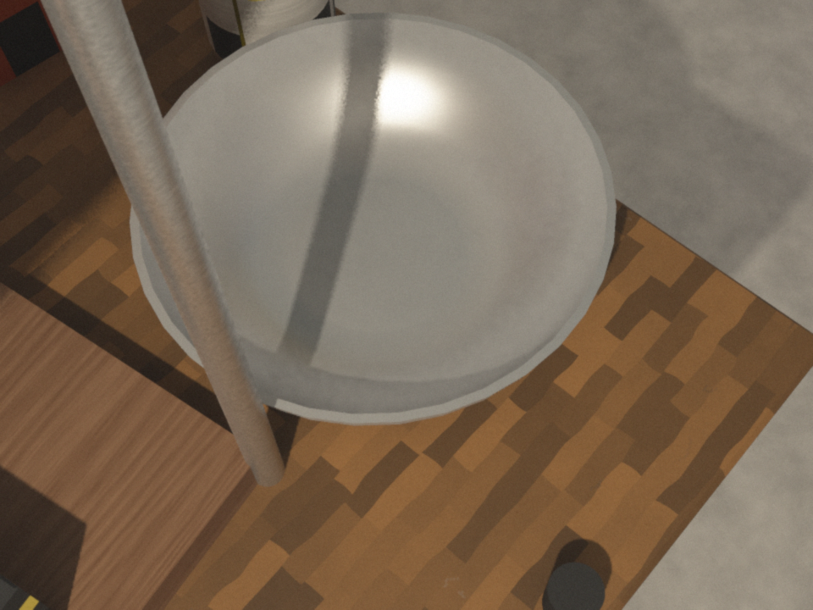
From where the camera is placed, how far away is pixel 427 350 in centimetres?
37.2

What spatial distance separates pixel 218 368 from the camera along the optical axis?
0.889 ft

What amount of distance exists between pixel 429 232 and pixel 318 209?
4.2 cm

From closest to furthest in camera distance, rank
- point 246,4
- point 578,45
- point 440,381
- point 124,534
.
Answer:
point 124,534 → point 440,381 → point 246,4 → point 578,45

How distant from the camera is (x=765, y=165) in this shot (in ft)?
4.522

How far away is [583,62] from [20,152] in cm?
114.5

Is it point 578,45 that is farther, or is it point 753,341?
point 578,45

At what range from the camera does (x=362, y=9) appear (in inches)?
59.47

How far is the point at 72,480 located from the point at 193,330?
113 millimetres

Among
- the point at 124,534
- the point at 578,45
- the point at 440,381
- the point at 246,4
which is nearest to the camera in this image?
the point at 124,534

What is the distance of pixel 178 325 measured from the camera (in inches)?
13.48

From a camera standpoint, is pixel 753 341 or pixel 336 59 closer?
pixel 753 341

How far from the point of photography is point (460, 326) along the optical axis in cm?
37.6

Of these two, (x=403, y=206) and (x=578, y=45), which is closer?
(x=403, y=206)

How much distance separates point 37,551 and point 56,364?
2.46 inches

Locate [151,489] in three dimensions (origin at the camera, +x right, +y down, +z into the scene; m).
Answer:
(-0.080, 0.058, 0.337)

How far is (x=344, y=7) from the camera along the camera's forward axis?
151.3 centimetres

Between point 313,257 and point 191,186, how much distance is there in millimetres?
50

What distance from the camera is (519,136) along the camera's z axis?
1.297 ft

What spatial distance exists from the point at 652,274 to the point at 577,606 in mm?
129

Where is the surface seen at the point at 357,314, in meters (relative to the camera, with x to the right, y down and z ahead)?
(-0.017, 0.003, 0.379)

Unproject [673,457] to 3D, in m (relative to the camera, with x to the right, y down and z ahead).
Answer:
(0.089, 0.051, 0.357)

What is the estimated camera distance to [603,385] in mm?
370
